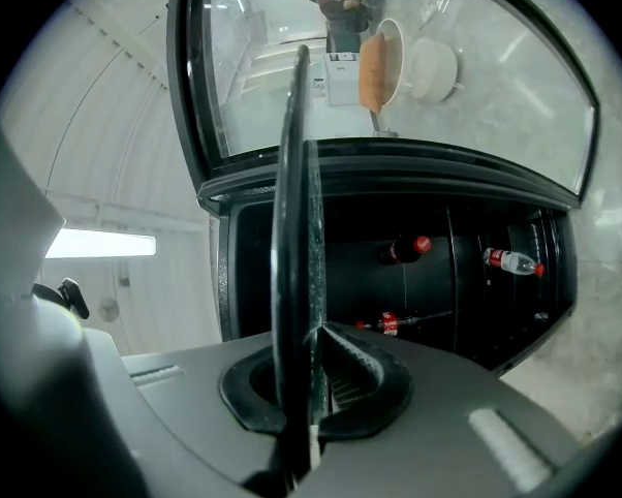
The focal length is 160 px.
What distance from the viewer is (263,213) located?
23.1cm

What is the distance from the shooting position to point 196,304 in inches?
78.79

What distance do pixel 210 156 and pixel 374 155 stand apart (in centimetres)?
18.8

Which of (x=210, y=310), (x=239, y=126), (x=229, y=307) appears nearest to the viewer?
(x=239, y=126)

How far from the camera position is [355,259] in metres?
0.439

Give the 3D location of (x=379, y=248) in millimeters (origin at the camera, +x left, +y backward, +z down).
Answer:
(-202, -434, -2)

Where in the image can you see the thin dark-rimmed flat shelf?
(296, 194)

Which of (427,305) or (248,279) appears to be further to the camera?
(427,305)

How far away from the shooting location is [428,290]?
386 mm

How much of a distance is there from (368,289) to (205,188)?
1.422ft

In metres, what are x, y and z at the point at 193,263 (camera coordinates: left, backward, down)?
(1.743, -2.032, 0.217)

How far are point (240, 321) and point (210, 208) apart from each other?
0.168 meters

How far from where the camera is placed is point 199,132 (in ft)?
0.445

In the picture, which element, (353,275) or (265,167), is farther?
(353,275)

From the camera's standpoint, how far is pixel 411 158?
13.0 cm

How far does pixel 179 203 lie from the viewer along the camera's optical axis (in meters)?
1.772

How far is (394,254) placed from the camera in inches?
13.16

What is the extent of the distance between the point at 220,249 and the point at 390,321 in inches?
14.15
